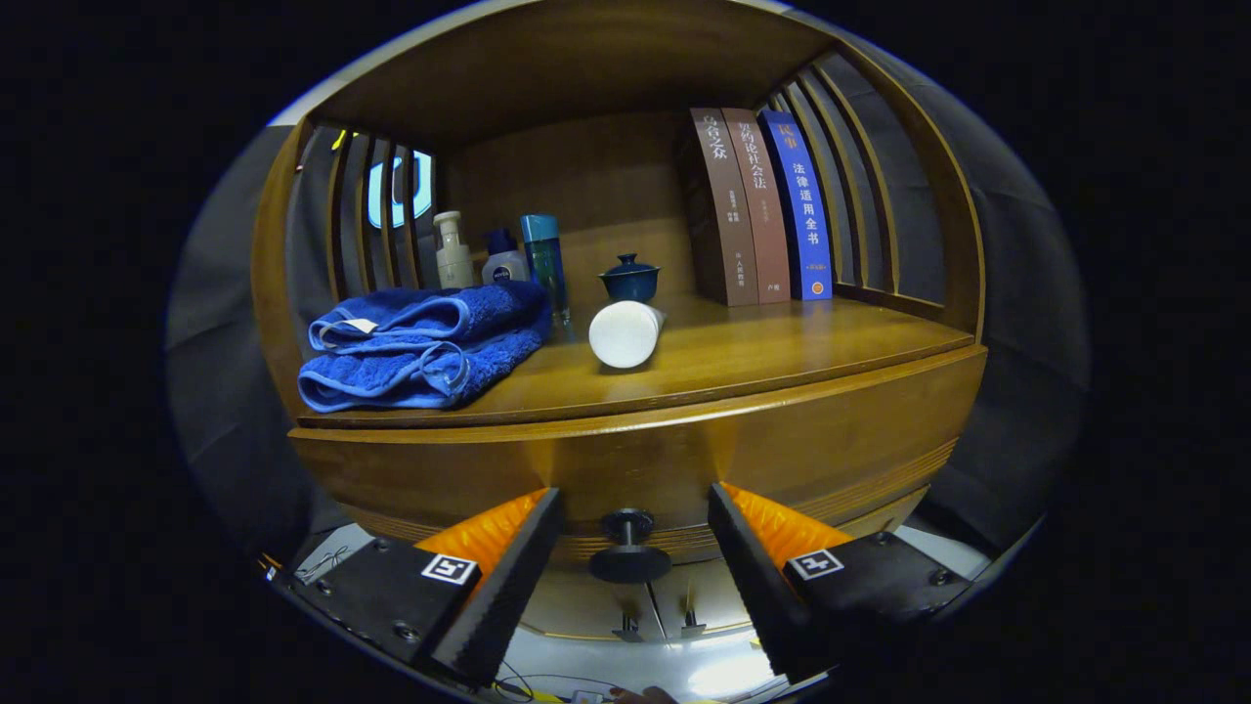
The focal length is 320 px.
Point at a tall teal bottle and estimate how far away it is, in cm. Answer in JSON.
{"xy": [543, 262], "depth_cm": 31.8}
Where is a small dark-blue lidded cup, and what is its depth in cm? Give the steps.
Position in the image: (629, 278)
Edges: (599, 276), (657, 278)
Apparent span = √((657 - 599)² + (278 - 276)²) = 58 px
True span ≈ 6.4 cm
Depth = focal length × true span / apparent span = 320 × 6.4 / 58 = 35.3 cm
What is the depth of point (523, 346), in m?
0.219
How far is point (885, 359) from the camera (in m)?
0.130
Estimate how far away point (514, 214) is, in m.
0.417
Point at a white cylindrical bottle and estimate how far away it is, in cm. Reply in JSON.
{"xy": [625, 333], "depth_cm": 16.4}
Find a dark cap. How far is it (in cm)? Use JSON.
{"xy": [500, 242], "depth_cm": 33.7}
